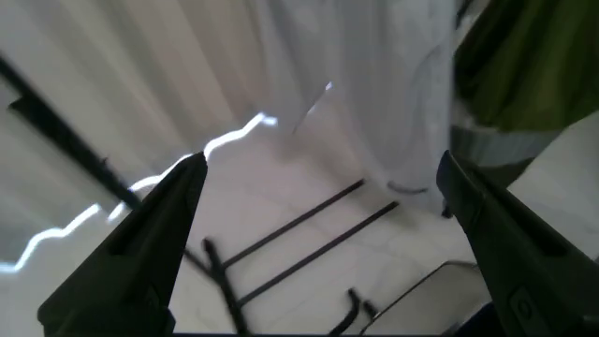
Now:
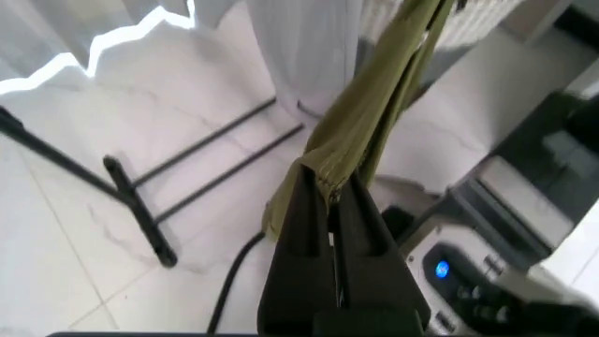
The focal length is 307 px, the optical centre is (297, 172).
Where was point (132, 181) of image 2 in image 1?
[223, 263]
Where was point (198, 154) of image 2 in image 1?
[283, 238]
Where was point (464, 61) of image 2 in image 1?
[570, 135]
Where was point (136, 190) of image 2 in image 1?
[225, 271]
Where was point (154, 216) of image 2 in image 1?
[239, 298]
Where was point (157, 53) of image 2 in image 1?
[254, 150]
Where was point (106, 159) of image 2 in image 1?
[204, 241]
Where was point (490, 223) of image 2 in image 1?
out of view
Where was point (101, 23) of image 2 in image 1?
[214, 131]
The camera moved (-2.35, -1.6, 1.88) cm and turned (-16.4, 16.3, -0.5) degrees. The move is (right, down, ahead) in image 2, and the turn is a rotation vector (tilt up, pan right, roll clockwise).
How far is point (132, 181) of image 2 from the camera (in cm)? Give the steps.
Match in image 1: (223, 263)
Lens distortion: small
Corrected for the turn = (223, 263) rotated by (16.4, -16.3, 0.5) degrees = (126, 176)
Disparity in x = 126 − 132 = -6 px, too small to triangulate
Depth ≈ 94.3 cm
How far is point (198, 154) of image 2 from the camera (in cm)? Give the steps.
Match in image 1: (283, 238)
Lens distortion: small
Corrected for the turn = (283, 238) rotated by (16.4, -16.3, 0.5) degrees = (192, 149)
Disparity in x = 192 − 198 = -6 px, too small to triangulate
Depth ≈ 98.8 cm
